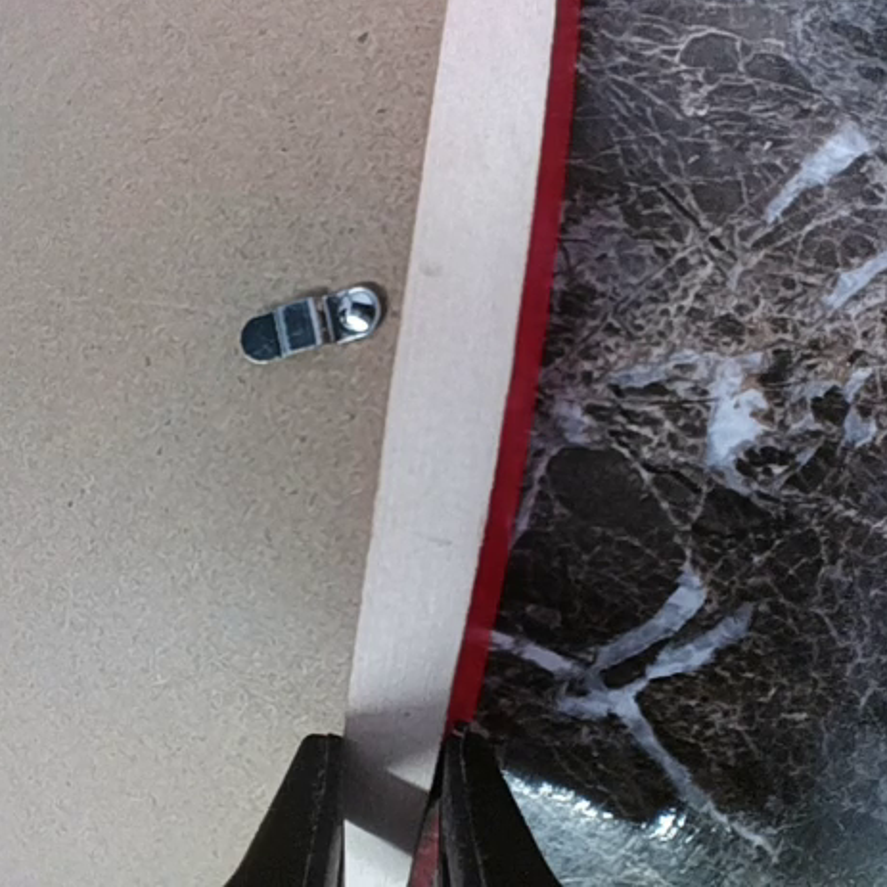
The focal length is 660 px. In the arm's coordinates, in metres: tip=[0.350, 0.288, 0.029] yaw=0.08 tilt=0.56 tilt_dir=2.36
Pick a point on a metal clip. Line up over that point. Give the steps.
Metal clip: at (341, 317)
Where the gripper would land: (419, 729)
Offset right in the image ≈ -0.012 m
Offset up in the image ≈ 0.069 m
Image right, in the arm's axes = (cos(yaw), sin(yaw)) = (cos(0.08), sin(0.08)) = (0.997, 0.080)
Image up, in the arm's axes = (-sin(yaw), cos(yaw)) = (-0.080, 0.997)
Move = offset right * image right + offset up * image up = -0.012 * (0.997, 0.080) + 0.069 * (-0.080, 0.997) = (-0.017, 0.068) m
Target = tip + move = (0.350, 0.288) + (-0.017, 0.068) = (0.333, 0.356) m
Length of the move = sqrt((-0.017)^2 + 0.068^2) = 0.070 m
Already lined up (within 0.02 m)? 0.070 >= 0.02, so no
